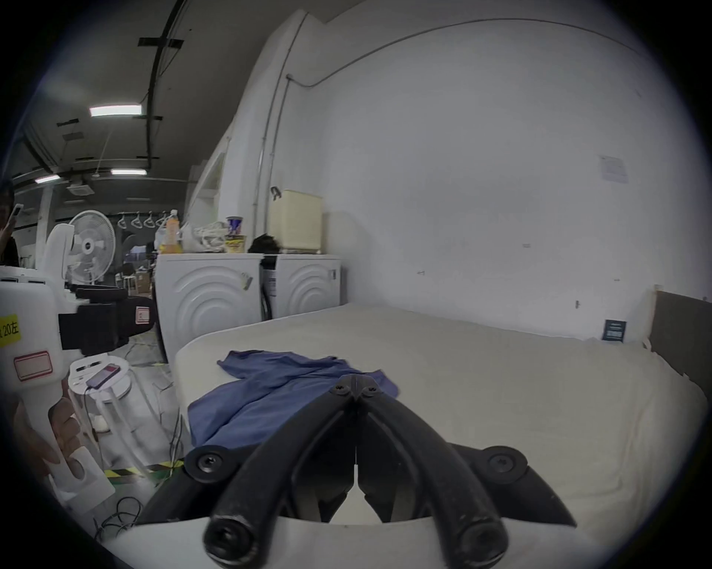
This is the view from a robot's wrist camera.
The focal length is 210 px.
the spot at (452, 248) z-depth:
1.170 metres.
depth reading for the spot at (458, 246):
1.146 metres.
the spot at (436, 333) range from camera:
0.865 metres.
